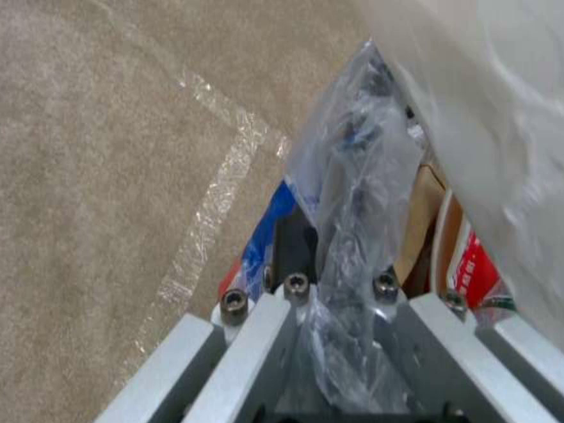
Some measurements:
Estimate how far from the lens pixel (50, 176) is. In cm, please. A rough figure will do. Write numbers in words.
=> forty-four centimetres
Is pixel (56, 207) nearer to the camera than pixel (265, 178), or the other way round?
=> pixel (56, 207)
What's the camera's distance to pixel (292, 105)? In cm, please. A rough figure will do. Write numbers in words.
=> sixty-four centimetres
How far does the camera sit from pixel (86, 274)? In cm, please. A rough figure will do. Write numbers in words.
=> forty centimetres
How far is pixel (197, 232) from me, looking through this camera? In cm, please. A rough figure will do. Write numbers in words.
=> forty-seven centimetres
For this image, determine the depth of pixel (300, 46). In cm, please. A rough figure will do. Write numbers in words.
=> seventy-two centimetres
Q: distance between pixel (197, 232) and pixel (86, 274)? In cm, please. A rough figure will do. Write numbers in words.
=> fifteen centimetres
